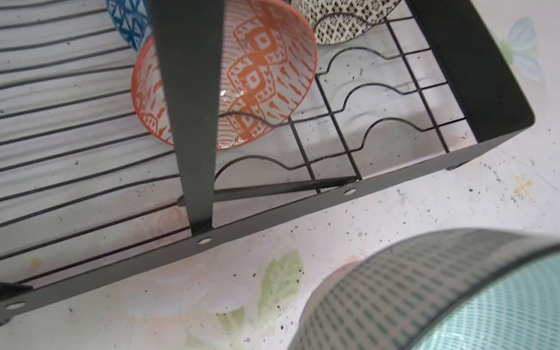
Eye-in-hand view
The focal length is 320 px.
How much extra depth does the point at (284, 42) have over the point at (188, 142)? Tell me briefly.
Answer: Roughly 14.0 centimeters farther from the camera.
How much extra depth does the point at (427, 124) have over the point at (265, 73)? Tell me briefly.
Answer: Roughly 6.1 centimeters farther from the camera.
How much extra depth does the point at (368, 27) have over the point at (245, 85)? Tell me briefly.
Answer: Roughly 5.4 centimeters farther from the camera.
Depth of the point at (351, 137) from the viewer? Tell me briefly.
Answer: It's about 28.8 centimeters away.
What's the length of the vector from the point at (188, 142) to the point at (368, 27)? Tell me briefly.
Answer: I get 27.5 centimeters.
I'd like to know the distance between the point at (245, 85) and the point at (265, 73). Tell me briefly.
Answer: They're about 1.8 centimeters apart.
